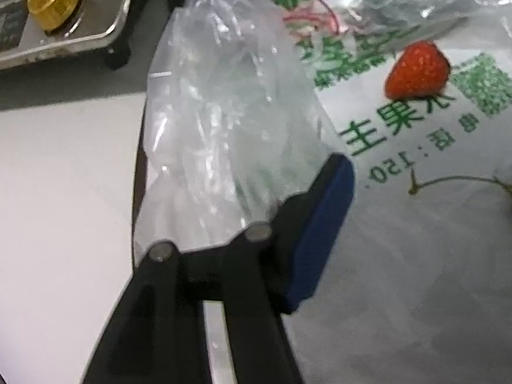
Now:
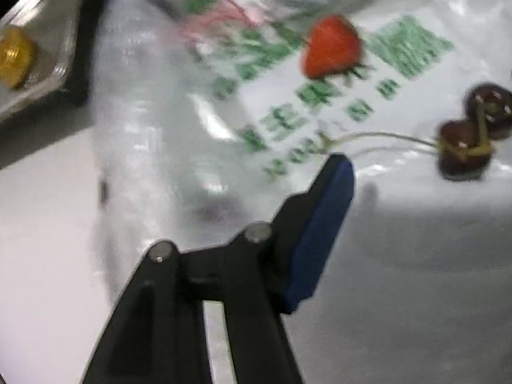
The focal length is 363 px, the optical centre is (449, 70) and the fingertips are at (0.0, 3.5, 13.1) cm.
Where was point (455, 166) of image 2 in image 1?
out of view
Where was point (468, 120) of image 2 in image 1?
out of view
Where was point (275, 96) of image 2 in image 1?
[355, 109]
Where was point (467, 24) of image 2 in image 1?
out of view
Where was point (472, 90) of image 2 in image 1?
out of view
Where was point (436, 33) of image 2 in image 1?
[511, 77]
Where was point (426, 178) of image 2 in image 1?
[492, 212]
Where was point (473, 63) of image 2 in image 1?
out of view
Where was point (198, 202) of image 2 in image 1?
[265, 200]
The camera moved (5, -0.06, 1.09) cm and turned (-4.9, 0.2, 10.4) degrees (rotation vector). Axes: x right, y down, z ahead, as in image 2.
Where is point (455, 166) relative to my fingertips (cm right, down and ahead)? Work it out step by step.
Same point in image 1: out of view, so can't triangulate
Estimated depth ≈ 15.7 cm
Right of the camera ≈ 0.3 cm
Down from the camera ≈ 4.3 cm
Offset = (right, down, depth) − fingertips = (0.3, 4.3, 15.7) − (0.0, 3.5, 13.1) = (0.3, 0.8, 2.6) cm
Between the fingers? no
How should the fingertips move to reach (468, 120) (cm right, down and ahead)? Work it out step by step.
Same point in image 1: out of view, so can't triangulate
Estimated depth ≈ 17.0 cm
Right of the camera = (x − centre x) × depth ÷ focal length = (468 − 449) × 17.0 ÷ 363 = 0.9 cm
Down from the camera = (y − centre y) × depth ÷ focal length = (120 − 70) × 17.0 ÷ 363 = 2.3 cm
Offset = (right, down, depth) − fingertips = (0.9, 2.3, 17.0) − (0.0, 3.5, 13.1) = (0.9, -1.2, 3.9) cm
Between the fingers? no
